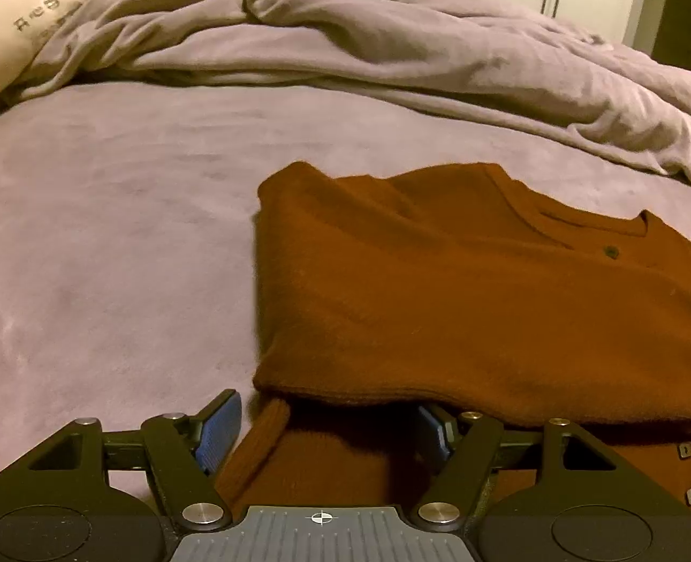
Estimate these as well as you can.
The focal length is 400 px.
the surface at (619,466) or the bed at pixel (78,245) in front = the surface at (619,466)
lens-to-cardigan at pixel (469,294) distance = 18.3 cm
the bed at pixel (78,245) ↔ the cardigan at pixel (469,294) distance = 24.0 cm
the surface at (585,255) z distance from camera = 22.1 cm
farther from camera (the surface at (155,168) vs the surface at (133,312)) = the surface at (155,168)
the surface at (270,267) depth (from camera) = 17.2 cm
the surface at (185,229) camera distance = 24.2 cm
